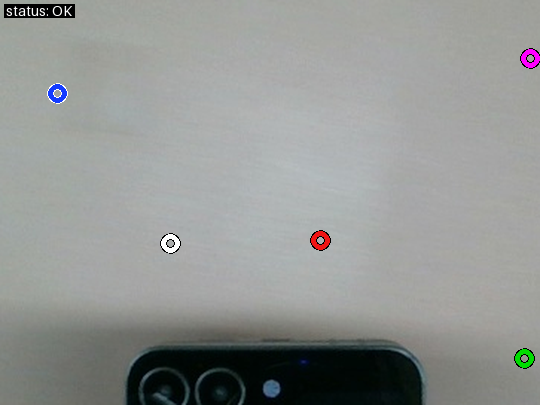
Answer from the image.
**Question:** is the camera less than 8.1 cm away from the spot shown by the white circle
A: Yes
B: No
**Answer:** B

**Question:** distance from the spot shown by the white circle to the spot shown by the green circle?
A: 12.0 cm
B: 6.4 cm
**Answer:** A

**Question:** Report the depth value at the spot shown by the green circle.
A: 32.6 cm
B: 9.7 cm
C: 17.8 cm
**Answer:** C

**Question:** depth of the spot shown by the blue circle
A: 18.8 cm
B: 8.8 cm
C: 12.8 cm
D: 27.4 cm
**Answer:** A

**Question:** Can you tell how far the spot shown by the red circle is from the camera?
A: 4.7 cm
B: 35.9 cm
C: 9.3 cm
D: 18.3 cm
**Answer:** D

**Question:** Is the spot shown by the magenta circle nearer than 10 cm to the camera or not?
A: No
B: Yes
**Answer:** A

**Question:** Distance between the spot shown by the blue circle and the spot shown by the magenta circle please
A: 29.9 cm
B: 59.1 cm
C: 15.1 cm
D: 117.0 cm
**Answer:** C

